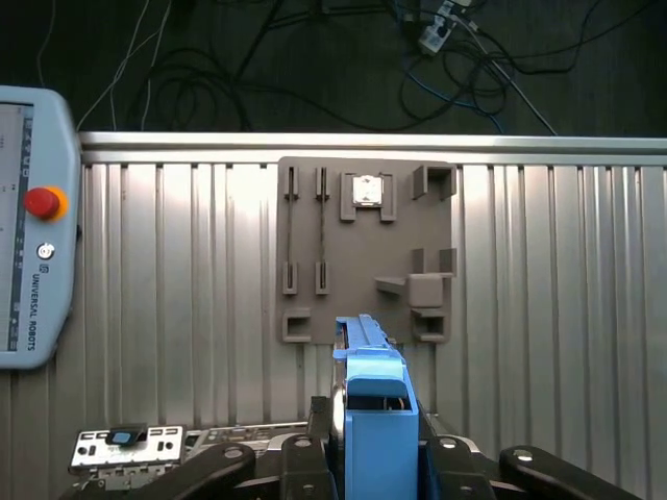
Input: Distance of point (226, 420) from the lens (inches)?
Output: Maybe 18.5 inches.
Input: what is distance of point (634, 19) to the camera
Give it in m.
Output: I'd say 1.403 meters.
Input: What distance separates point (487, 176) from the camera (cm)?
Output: It's about 50.6 centimeters away.
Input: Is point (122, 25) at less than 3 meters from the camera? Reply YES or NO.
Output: YES
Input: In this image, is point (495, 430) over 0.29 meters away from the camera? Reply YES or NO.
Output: YES
